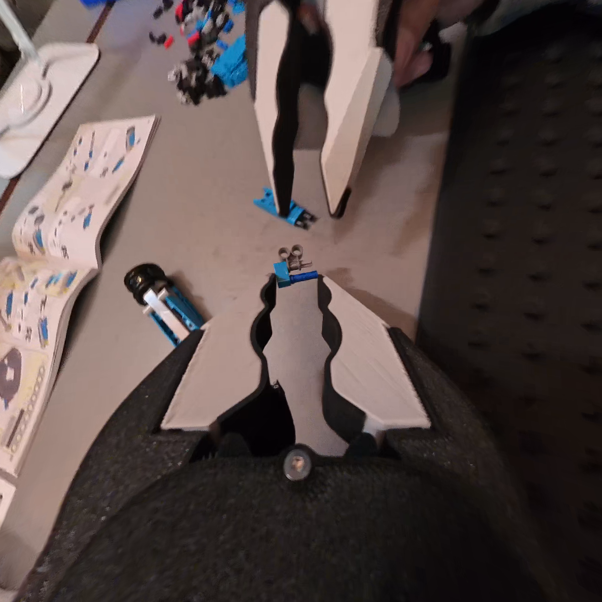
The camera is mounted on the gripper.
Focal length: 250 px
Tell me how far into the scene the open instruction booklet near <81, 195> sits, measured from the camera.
Roughly 27.3 centimetres from the viewpoint.

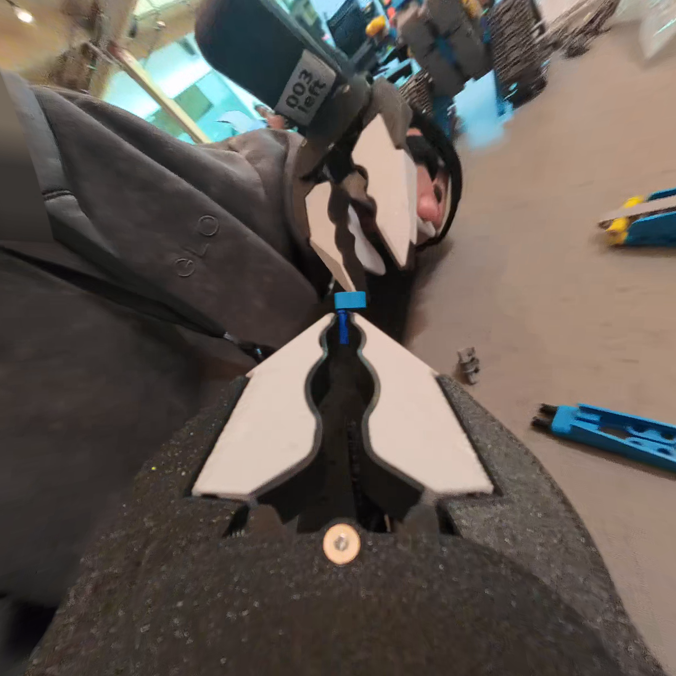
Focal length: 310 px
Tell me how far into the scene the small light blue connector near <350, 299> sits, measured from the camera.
Roughly 14.8 centimetres from the viewpoint.

